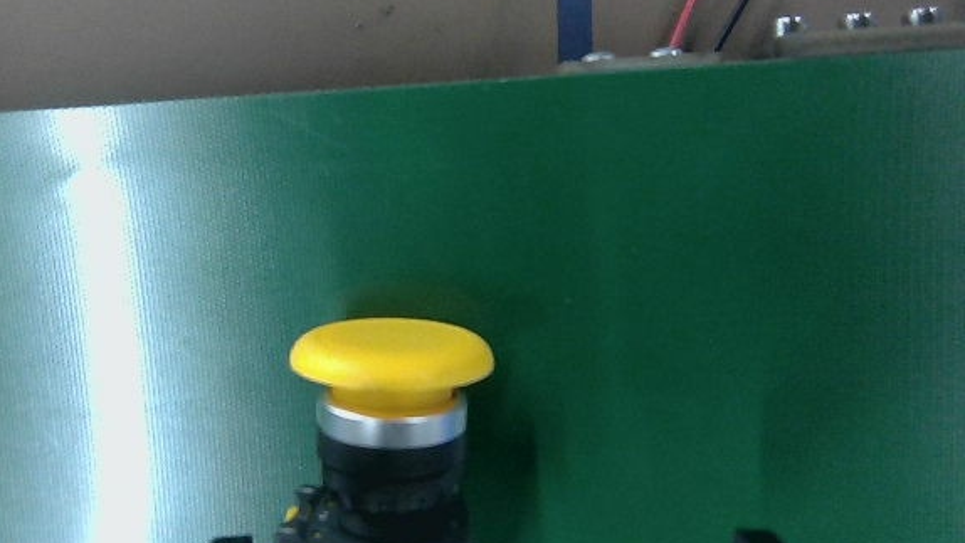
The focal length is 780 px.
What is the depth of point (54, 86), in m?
0.24
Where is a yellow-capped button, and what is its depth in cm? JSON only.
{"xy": [384, 369], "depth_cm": 15.1}
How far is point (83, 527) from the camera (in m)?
0.18
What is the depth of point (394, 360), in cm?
15.2
